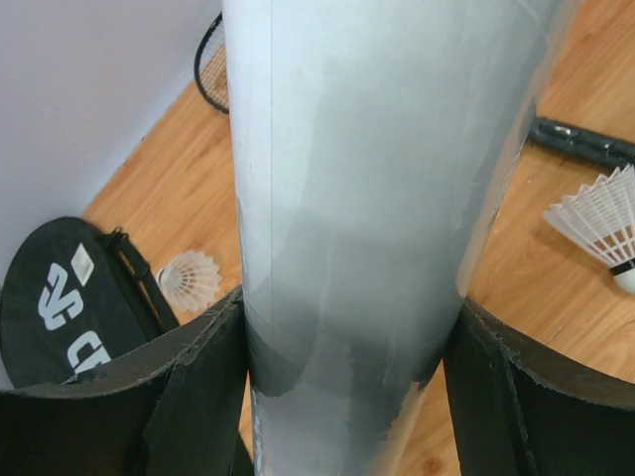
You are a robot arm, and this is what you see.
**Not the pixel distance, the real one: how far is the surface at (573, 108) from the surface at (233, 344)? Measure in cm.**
34.7 centimetres.

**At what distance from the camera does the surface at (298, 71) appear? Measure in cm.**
6.5 centimetres.

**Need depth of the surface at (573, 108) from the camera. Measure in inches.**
13.2 inches.

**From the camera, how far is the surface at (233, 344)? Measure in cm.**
11.4 centimetres.

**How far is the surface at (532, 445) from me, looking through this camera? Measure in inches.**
2.7 inches.

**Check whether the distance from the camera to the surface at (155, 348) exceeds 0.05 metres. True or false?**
True.

